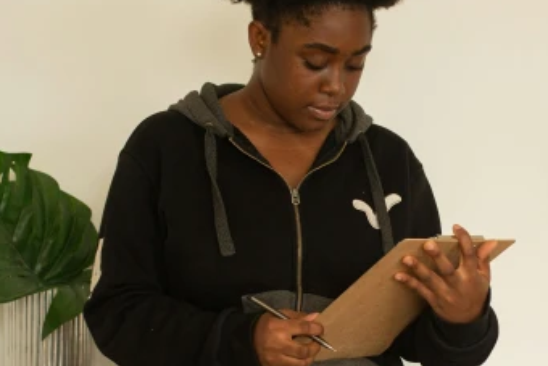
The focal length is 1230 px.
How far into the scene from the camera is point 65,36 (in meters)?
2.65

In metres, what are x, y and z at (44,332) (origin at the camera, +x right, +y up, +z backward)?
(-0.44, -0.29, -2.39)

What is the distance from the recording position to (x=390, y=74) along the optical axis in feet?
8.78

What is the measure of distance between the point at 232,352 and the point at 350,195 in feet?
1.14

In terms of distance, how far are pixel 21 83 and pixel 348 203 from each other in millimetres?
966

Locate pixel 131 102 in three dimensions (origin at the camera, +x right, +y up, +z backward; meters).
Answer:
(-0.30, 0.17, -2.66)

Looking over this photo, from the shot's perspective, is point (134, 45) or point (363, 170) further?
point (134, 45)

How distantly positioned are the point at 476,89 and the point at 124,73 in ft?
2.49

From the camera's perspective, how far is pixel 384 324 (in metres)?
1.87

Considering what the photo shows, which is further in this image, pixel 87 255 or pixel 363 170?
pixel 87 255

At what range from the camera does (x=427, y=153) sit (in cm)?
269

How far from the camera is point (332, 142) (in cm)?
201

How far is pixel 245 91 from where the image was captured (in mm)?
2019

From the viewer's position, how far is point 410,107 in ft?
8.80

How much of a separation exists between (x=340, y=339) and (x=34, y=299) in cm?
84

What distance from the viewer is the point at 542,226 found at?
2.71m

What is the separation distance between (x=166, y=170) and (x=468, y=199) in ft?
3.13

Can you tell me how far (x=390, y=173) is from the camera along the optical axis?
204 centimetres

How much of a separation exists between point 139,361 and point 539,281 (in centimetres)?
116

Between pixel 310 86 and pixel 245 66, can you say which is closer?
pixel 310 86

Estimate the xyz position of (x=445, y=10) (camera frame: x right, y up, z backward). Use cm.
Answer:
(37, 37, -268)
